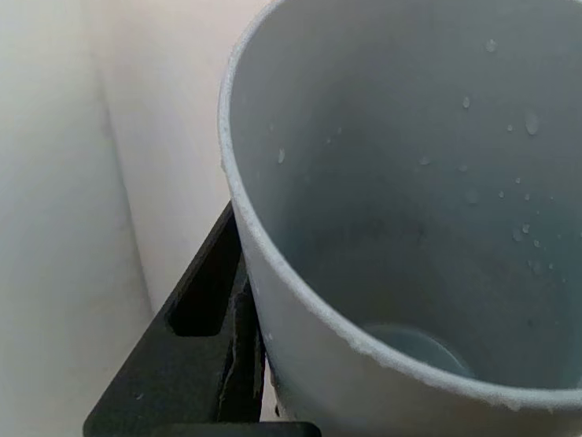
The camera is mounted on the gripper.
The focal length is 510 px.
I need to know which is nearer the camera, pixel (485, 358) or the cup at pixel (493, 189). The cup at pixel (493, 189).
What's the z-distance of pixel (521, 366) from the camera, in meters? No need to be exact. 0.12 m.
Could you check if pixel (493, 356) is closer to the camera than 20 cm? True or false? True.
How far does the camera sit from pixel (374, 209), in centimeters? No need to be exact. 13 cm.
